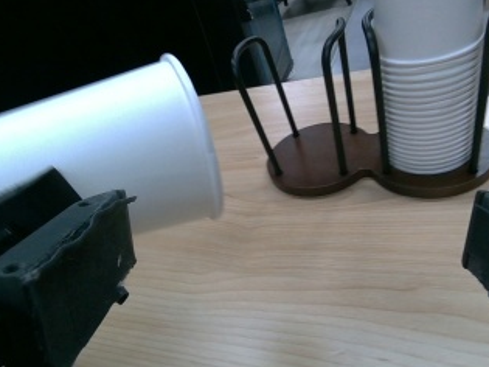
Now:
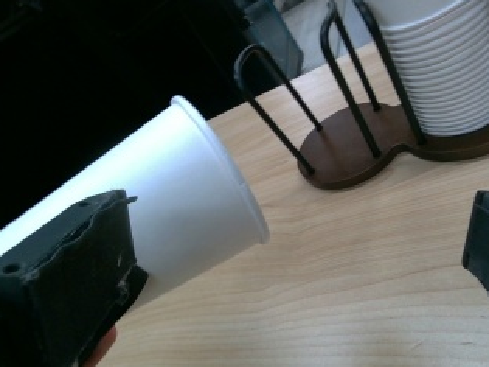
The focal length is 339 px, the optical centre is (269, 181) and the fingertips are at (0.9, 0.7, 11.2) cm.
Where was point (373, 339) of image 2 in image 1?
[299, 341]
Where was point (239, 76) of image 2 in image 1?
[236, 63]
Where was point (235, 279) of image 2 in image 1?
[178, 257]
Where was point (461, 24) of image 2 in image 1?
[449, 75]
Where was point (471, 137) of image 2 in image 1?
[429, 179]
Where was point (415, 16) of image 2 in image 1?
[413, 55]
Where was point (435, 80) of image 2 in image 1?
[414, 118]
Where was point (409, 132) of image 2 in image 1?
[377, 160]
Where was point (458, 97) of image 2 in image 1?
[429, 140]
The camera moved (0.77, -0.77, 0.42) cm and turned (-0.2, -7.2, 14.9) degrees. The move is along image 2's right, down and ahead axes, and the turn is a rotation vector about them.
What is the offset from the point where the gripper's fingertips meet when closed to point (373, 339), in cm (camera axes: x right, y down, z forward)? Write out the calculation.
In image 1: (299, 341)
Lens distortion: small, but the point shifts too little to triangulate reliably
Estimated depth ≈ 20.7 cm
Right of the camera = (x - centre x) * depth / focal length = (373 - 269) * 20.7 / 339 = 6.4 cm
Down from the camera = (y - centre y) * depth / focal length = (339 - 181) * 20.7 / 339 = 9.6 cm
From the fingertips = (right, down, depth) - fingertips = (6.4, 9.6, 20.7) - (0.9, 0.7, 11.2) = (5.5, 8.9, 9.5) cm
Would closing now pinch that exact spot? no
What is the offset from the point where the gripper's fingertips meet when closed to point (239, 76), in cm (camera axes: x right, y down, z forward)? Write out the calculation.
In image 1: (236, 63)
Lens distortion: small
Without the rotation = (236, 63) rotated by (0.2, 7.2, -14.9) degrees = (249, 70)
Parallax in x = 249 - 239 = 10 px
Pixels from centre = 249 - 269 = -20 px
Depth = (focal length * move right - pixels from centre * move ahead) / parallax = (339 * 0.77 - (-20) * 0.42) / 10 = (261.03 - (-8.4)) / 10 = 269.43 / 10 = 26.9 cm
Right of the camera = (x - centre x) * depth / focal length = (239 - 269) * 26.9 / 339 = -2.4 cm
Down from the camera = (y - centre y) * depth / focal length = (76 - 181) * 26.9 / 339 = -8.3 cm
From the fingertips = (right, down, depth) - fingertips = (-2.4, -8.3, 26.9) - (0.9, 0.7, 11.2) = (-3.3, -9.0, 15.7) cm
Would closing now pinch that exact spot? no
